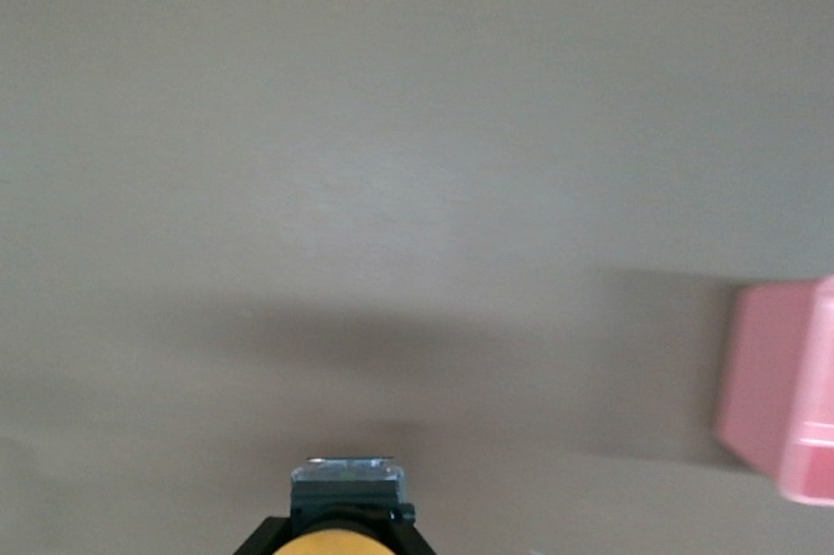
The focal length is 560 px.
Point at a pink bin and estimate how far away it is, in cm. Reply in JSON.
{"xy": [777, 410], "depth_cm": 27.7}
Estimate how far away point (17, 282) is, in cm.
31.7
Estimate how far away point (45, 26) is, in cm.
29.8
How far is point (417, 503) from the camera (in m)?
0.34
